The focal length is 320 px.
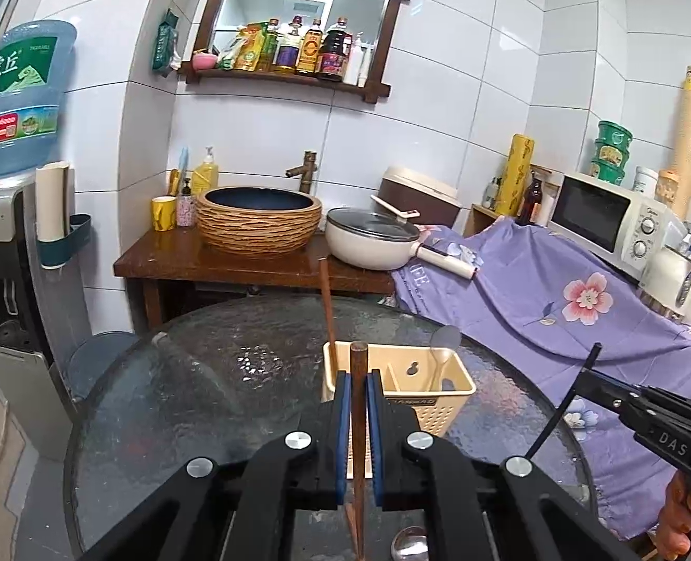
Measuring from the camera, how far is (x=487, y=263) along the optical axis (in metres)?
0.962

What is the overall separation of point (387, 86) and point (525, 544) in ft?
4.181

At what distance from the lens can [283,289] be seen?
33.72 inches

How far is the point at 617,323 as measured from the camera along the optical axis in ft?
1.989

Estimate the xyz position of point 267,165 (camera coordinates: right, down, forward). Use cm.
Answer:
(-29.8, -43.8, 112.9)

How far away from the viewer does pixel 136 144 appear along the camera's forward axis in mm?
734

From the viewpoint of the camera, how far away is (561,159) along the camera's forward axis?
1027mm

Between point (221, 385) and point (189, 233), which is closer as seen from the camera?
point (221, 385)

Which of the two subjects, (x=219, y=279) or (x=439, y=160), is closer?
(x=219, y=279)

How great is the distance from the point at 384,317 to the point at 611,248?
76.2 cm

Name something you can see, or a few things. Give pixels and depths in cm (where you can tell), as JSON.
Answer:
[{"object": "brown chopstick", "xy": [359, 425]}, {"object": "round glass table", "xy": [205, 394]}, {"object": "wooden counter", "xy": [237, 264], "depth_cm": 81.9}, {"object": "beige slotted utensil holder", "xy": [416, 391]}, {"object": "white pan", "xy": [377, 240], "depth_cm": 84.6}, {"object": "spoon", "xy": [442, 347], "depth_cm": 32.5}]

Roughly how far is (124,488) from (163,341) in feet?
0.942

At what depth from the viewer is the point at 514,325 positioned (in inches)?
31.42

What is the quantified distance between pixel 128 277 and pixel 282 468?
0.969 meters

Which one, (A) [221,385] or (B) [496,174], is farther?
(B) [496,174]

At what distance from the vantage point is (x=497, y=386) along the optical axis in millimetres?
534

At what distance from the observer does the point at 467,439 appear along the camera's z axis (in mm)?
407

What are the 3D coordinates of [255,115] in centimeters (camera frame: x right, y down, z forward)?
(-33.5, -61.1, 103.6)
